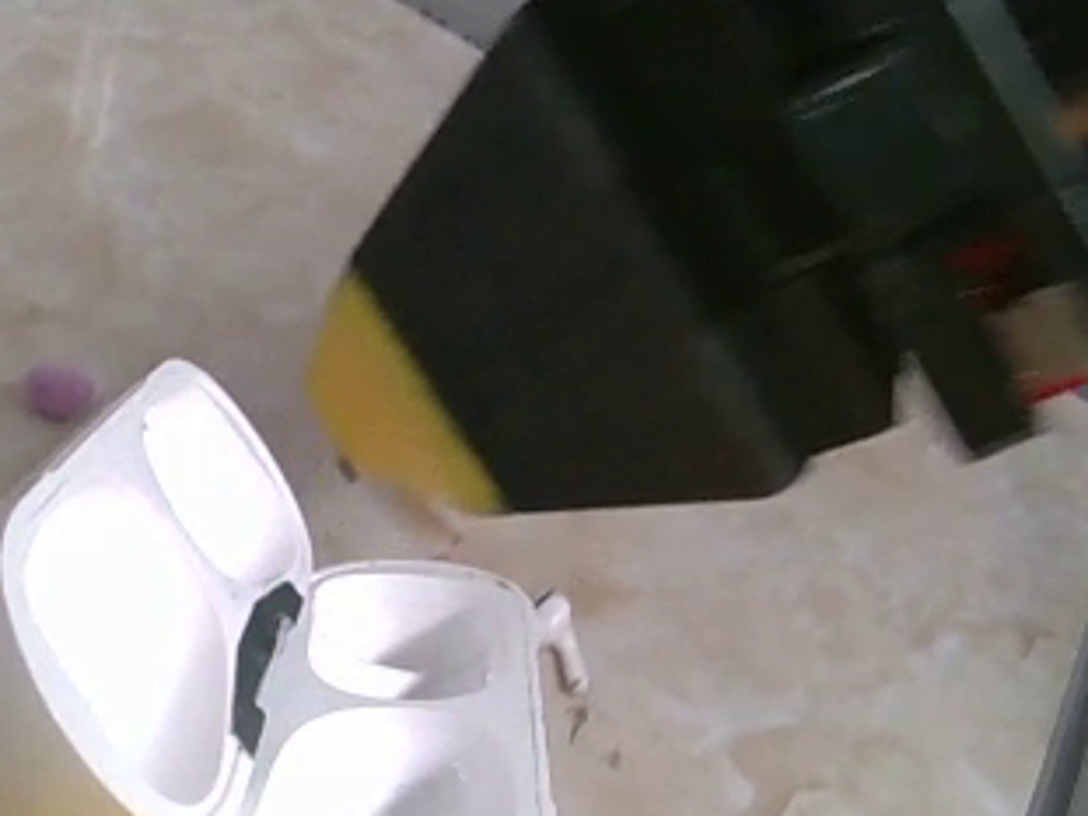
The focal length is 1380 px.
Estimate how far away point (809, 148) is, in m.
0.126
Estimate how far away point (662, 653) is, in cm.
44.2
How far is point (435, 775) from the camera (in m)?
0.084
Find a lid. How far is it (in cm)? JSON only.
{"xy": [159, 544], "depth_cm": 9.0}
